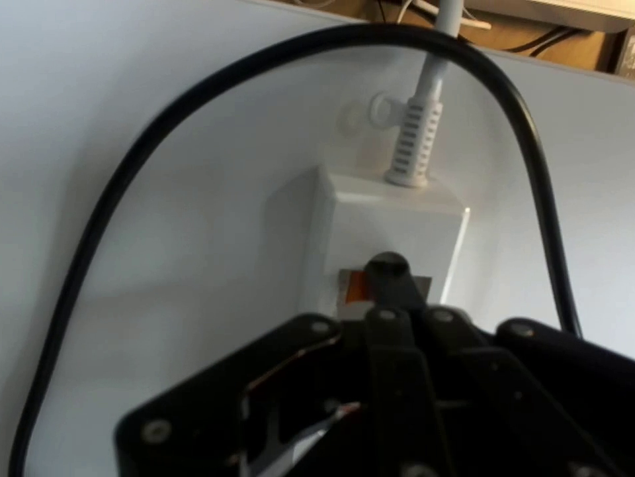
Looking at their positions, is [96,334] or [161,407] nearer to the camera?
[161,407]

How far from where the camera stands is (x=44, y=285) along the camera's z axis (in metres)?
0.21

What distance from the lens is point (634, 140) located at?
0.20 meters

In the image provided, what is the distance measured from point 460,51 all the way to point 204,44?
3.51 inches

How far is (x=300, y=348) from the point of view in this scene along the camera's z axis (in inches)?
4.37

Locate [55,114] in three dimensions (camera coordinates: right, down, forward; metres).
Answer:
(-0.099, -0.047, 0.181)

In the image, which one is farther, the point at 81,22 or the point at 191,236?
the point at 191,236

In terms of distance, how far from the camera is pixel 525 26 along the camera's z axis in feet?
2.90

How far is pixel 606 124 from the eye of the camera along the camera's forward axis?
0.20 meters

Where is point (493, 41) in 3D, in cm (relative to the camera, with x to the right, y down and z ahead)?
(31.5, -35.5, 88.8)

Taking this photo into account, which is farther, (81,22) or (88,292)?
(88,292)

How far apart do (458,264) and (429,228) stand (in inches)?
2.23

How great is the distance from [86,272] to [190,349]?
58 millimetres

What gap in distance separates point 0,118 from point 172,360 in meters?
0.12

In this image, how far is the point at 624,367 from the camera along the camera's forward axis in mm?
108

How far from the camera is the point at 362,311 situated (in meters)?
0.17

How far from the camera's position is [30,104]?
0.18 metres

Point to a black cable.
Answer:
(106, 212)
